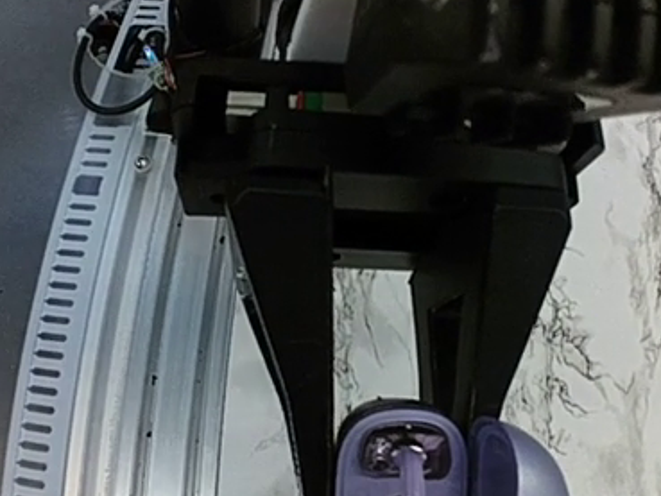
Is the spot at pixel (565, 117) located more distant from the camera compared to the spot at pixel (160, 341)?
nope
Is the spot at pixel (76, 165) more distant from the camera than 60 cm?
nope
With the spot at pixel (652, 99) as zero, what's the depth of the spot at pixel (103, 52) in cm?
38.7 cm behind.
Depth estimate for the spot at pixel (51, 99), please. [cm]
Looks like 41.9 cm.
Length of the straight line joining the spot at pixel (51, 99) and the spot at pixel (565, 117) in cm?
Around 42.3 cm, point to point.
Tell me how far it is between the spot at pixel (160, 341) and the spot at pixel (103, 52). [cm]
approx 23.6 cm
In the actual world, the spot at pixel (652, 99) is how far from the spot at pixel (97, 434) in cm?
~33.8 cm
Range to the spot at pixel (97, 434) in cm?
Depth: 32.5 cm.
